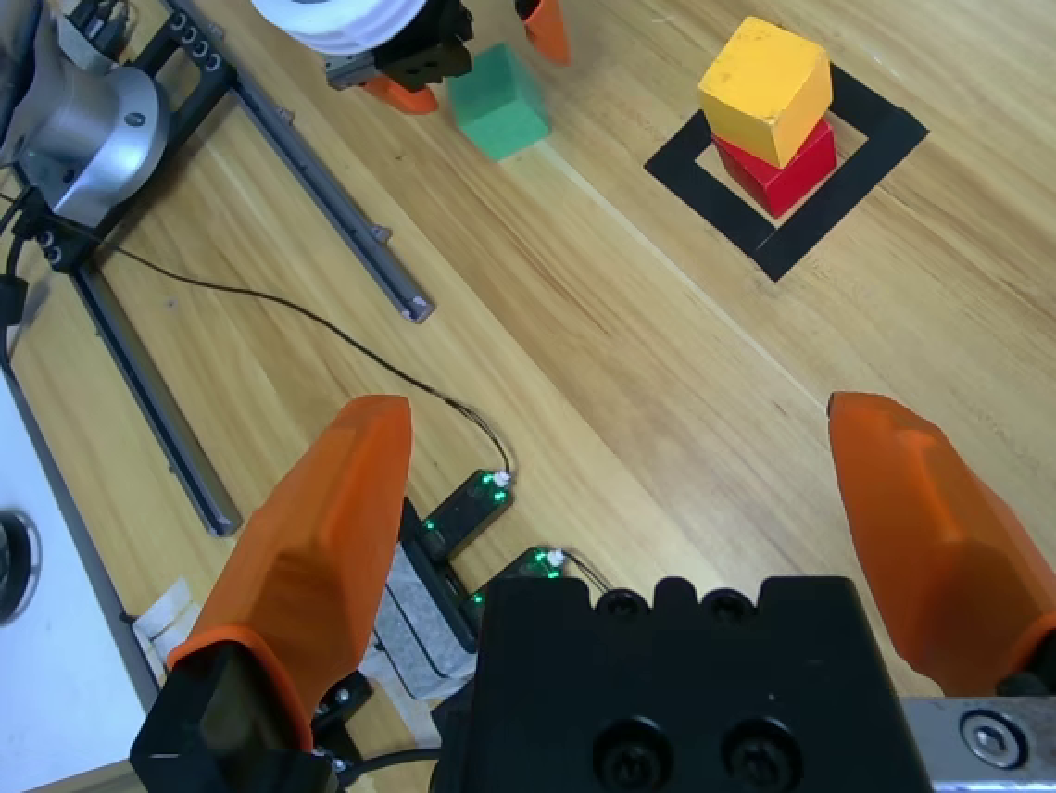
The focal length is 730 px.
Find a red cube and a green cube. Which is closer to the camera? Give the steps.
Red cube: pixel (771, 186), depth ≈ 34.1 cm
Green cube: pixel (495, 99), depth ≈ 39.6 cm
Compare the depths: 34.1 < 39.6
Answer: red cube
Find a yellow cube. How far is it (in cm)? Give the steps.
Location: (767, 86)
Endpoints: (738, 144), (795, 36)
Size in pixels = sqrt((795 - 738)^2 + (144 - 36)^2) = 122 px
Physical size ≈ 4.9 cm
Distance from the camera = focal length * physical size / size in pixels = 730 * 4.9 / 122 = 29.3 cm
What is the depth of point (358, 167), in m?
0.478
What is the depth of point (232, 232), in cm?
51.0
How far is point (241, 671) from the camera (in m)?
0.084
